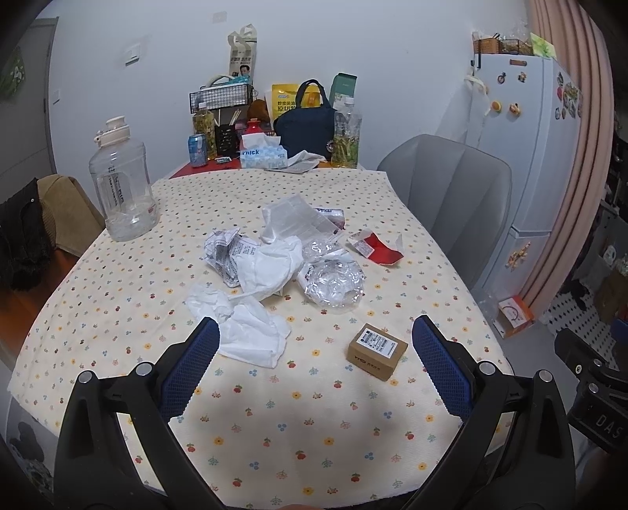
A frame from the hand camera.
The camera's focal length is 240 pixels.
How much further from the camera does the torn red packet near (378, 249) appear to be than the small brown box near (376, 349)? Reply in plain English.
The torn red packet near (378, 249) is farther by 0.173 meters.
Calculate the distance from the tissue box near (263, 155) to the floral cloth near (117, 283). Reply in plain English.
I get 0.519 meters.
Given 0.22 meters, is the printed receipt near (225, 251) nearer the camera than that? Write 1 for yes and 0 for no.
0
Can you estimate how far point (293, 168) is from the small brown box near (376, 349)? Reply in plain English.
About 0.610 meters.
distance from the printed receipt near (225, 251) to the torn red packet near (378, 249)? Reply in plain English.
I get 0.223 meters.
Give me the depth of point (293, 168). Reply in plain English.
About 0.690 meters.
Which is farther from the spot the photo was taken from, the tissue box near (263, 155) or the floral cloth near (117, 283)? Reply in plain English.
That would be the tissue box.
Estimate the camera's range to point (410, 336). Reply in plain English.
0.233 meters.
